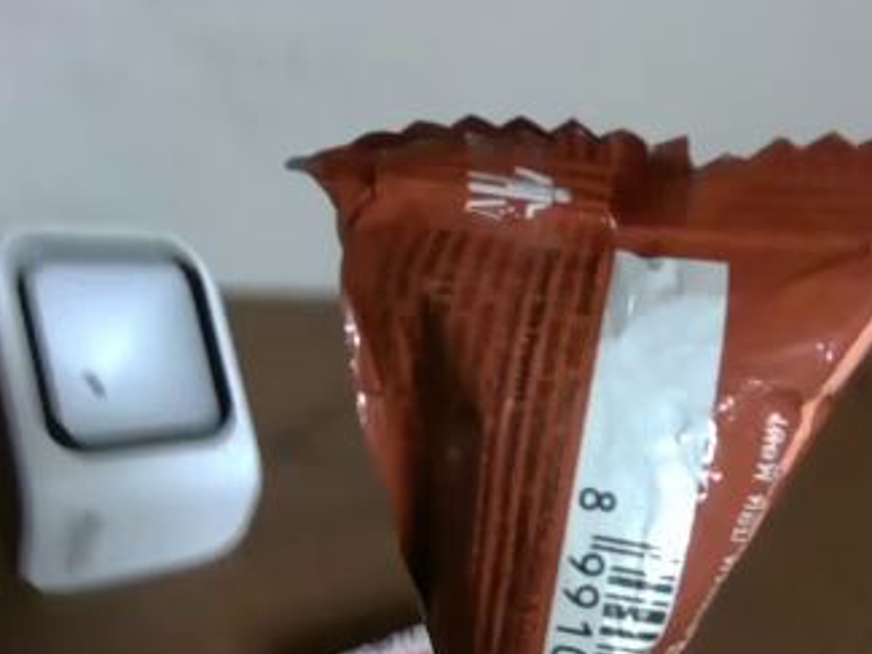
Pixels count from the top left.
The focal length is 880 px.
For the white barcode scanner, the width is 8.6 cm.
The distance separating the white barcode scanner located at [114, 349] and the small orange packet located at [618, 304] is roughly 31.5 cm.
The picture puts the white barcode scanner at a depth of 33.4 cm.
